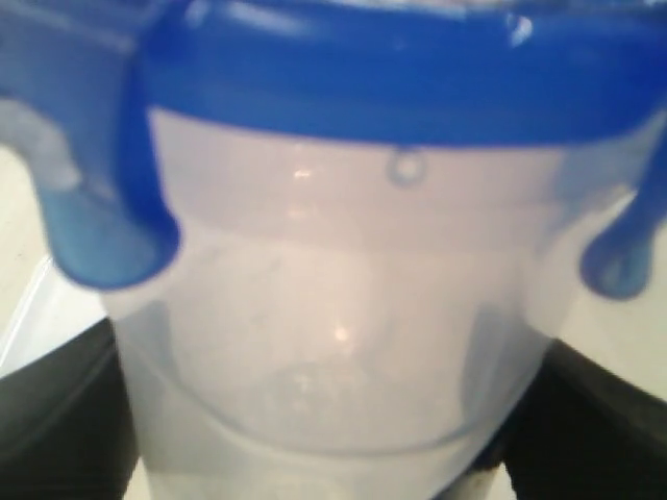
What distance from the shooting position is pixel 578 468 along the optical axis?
8.5cm

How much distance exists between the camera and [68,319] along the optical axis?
0.36 metres

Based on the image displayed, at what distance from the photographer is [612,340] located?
0.804 feet

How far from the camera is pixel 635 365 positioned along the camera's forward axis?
23.2 cm

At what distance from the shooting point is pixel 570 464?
0.286 ft

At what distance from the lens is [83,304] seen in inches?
14.47

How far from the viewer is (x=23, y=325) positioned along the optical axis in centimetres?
36.5

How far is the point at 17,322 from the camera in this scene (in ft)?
1.21
